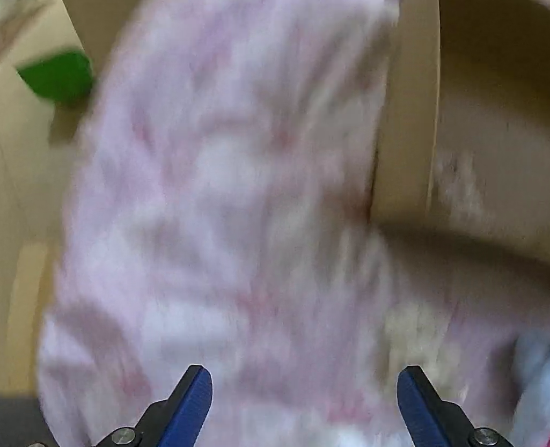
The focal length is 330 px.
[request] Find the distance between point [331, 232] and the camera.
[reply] 203mm
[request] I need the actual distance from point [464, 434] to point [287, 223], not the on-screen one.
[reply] 156mm
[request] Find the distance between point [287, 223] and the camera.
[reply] 202mm
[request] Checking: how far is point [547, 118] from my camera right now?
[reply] 221mm
